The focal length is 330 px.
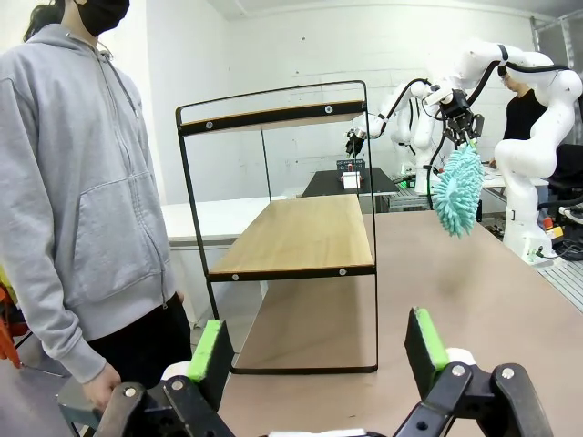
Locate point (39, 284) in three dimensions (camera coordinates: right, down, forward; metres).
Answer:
(-0.365, 0.088, 0.372)

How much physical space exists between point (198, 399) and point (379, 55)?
3891mm

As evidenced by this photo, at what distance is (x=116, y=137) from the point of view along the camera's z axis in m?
0.543

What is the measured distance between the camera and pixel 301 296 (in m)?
0.643

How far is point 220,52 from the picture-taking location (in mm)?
3095

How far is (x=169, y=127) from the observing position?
2.038 metres

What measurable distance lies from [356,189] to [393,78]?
2.080 meters

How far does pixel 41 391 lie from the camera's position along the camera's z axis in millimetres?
1354

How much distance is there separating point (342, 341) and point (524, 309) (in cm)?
33.7

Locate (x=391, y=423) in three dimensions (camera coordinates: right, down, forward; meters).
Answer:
(0.113, 0.227, 0.315)

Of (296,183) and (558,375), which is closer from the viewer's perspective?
(558,375)

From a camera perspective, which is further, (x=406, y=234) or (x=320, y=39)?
(x=320, y=39)

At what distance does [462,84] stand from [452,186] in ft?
1.429

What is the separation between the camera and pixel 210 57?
9.215 ft

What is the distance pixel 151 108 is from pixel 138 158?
143.0 cm

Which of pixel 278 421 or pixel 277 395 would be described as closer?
pixel 278 421

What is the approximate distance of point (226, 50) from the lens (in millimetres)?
3261

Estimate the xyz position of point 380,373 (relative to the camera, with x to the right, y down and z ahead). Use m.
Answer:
(0.119, 0.202, 0.402)

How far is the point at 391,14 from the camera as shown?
10.273 feet

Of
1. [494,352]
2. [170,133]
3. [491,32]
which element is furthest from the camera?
[491,32]

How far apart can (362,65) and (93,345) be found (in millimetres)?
3671

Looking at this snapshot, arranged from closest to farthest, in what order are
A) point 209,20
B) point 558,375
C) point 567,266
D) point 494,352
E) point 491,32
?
point 558,375 < point 494,352 < point 567,266 < point 209,20 < point 491,32

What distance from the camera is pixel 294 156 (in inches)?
145.46
